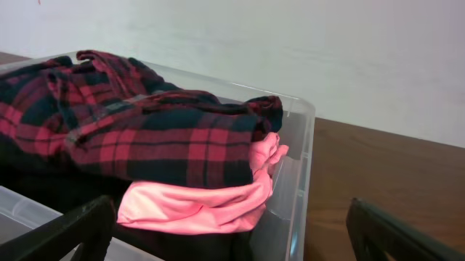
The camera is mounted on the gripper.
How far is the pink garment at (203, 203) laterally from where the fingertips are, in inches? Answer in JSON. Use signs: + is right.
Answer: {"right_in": -0.8}
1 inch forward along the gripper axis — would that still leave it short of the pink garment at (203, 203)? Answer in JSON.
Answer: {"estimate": true}
